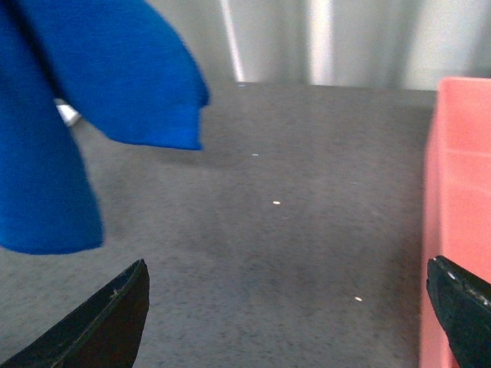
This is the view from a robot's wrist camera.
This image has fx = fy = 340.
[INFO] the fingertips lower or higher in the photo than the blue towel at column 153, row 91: Lower.
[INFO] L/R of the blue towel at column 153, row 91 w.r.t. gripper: Left.
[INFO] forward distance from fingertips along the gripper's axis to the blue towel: 7.3 inches.
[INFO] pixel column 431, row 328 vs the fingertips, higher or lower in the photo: Lower.
